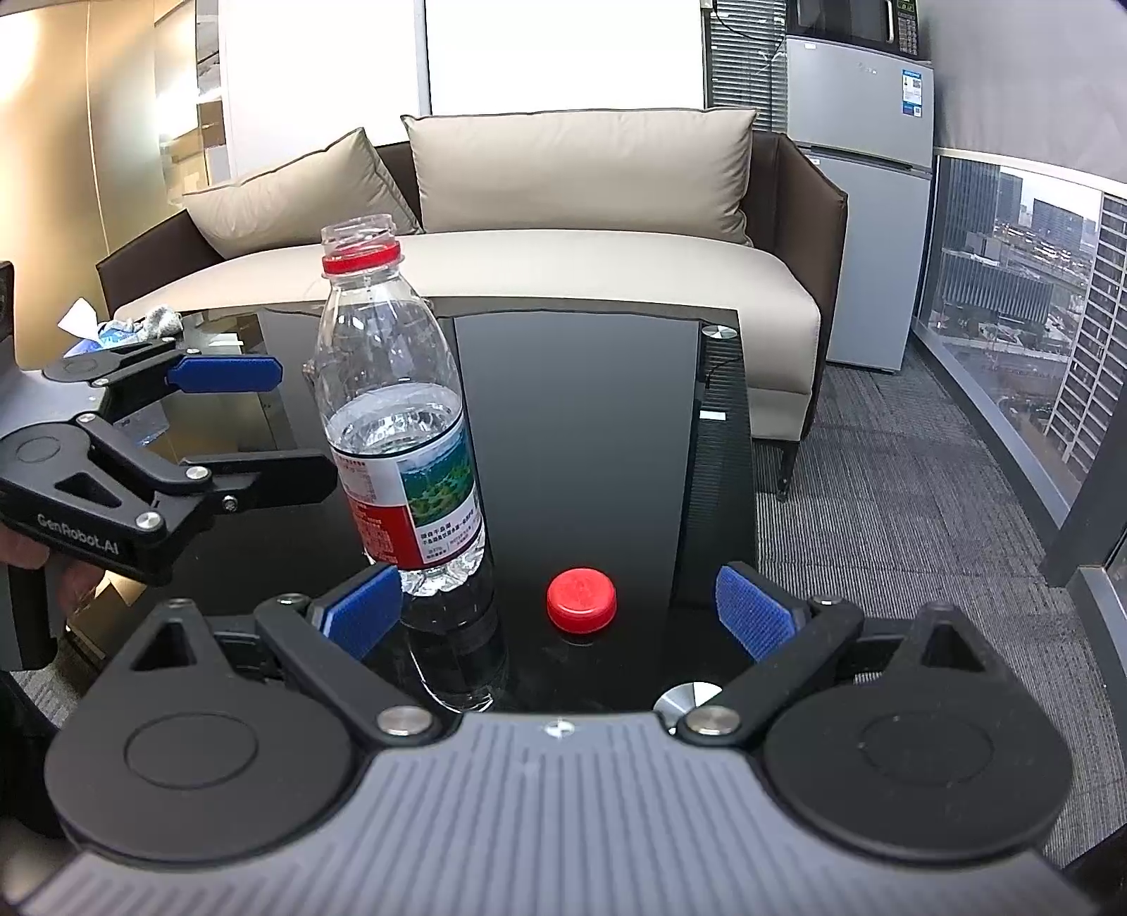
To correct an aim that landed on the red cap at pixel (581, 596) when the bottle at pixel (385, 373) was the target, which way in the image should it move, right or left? left
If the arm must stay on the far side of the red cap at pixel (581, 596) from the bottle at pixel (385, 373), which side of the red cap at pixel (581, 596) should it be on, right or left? right
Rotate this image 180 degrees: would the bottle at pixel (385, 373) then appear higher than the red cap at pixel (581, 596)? no
